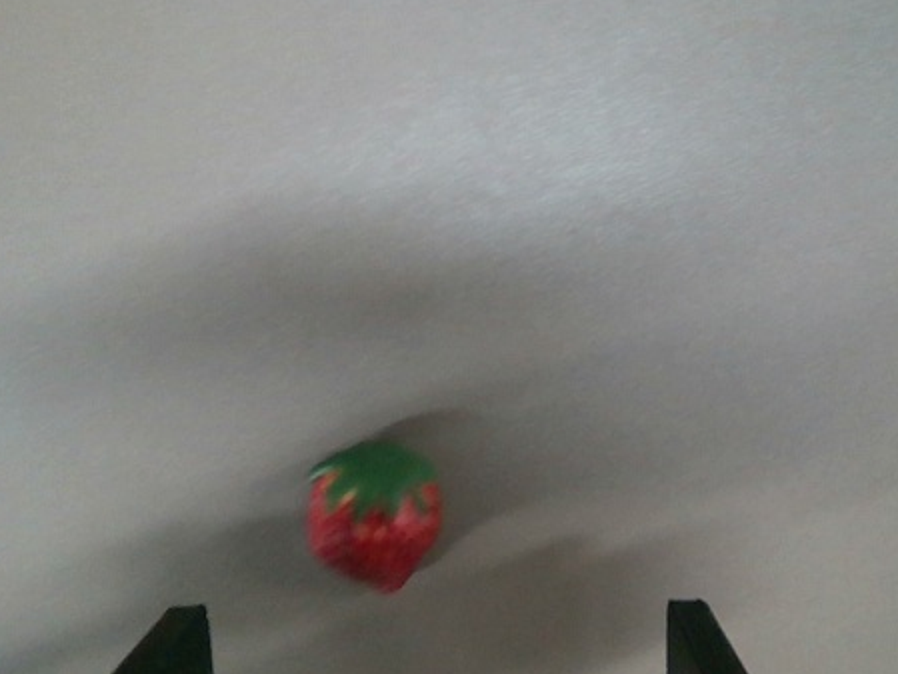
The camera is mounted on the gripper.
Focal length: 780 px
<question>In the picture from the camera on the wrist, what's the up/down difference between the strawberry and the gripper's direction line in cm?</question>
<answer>1.8 centimeters up</answer>
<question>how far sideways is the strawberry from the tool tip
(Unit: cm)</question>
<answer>1.5 centimeters left</answer>
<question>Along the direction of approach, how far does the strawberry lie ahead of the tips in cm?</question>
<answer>1.2 centimeters</answer>
